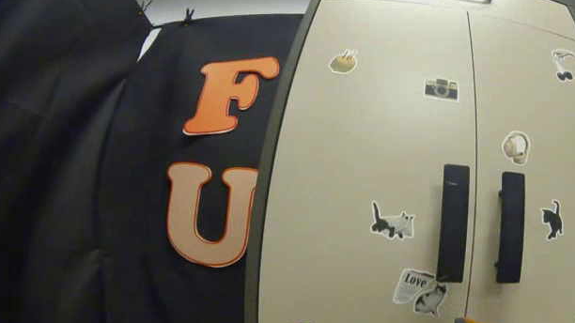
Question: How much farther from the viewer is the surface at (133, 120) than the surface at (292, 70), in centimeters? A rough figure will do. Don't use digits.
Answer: fifty centimetres

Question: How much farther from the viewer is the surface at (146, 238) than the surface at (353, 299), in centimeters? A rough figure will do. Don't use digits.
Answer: fifty-six centimetres

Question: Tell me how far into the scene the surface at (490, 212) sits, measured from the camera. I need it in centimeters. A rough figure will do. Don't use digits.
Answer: twenty-eight centimetres

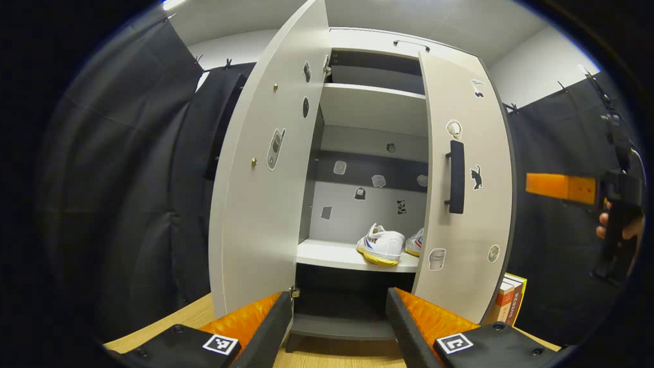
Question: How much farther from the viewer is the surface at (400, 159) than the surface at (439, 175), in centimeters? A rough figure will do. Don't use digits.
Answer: thirty centimetres

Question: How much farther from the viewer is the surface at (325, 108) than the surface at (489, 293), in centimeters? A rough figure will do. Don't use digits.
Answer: thirty centimetres

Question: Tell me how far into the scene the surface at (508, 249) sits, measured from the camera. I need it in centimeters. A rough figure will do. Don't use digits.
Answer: thirty centimetres

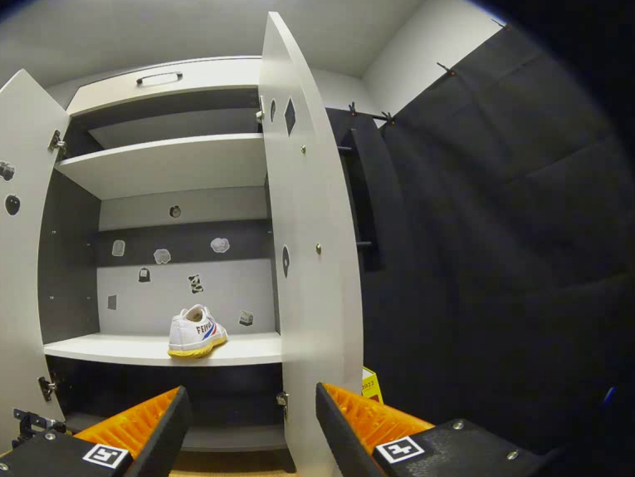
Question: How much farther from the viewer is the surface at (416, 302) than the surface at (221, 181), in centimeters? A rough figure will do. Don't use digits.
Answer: twenty-two centimetres

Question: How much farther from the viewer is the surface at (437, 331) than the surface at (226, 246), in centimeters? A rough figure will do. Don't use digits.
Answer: thirteen centimetres

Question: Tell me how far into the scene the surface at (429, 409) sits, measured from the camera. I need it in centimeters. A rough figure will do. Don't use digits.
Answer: seventy-two centimetres

